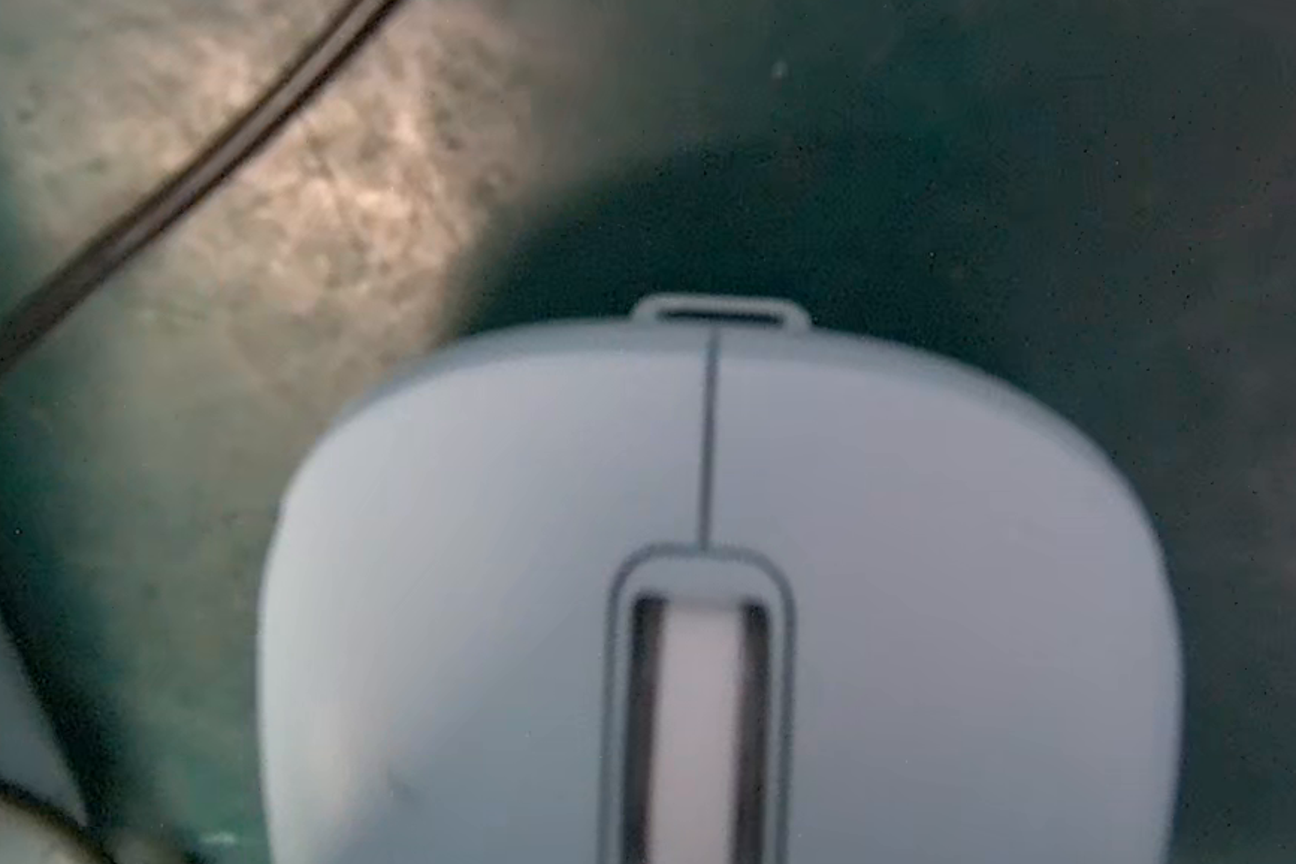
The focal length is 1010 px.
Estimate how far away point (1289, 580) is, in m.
0.082
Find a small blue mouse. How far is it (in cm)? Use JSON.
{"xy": [713, 704], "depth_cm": 6.2}
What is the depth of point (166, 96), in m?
0.074
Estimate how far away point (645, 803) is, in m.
0.063
